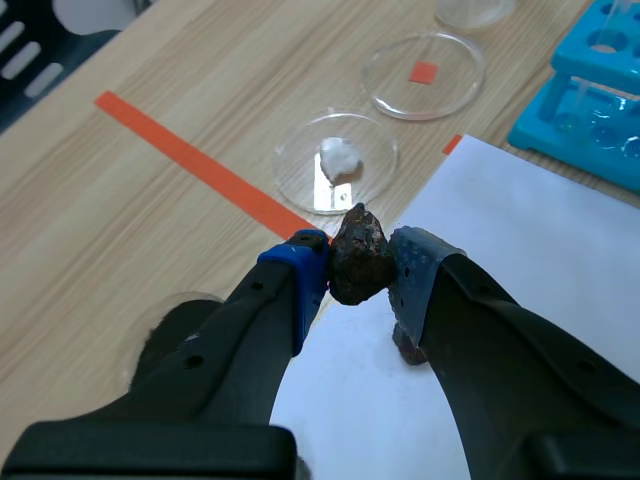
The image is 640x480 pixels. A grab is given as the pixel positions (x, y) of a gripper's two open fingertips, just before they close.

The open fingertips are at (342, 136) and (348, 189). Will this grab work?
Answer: Yes

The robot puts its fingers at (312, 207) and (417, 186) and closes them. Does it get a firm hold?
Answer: No

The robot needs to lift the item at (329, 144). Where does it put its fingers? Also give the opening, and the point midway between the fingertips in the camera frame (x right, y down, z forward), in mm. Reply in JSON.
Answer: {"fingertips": [[307, 172], [374, 153]], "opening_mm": 50, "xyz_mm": [12, -60, 283]}

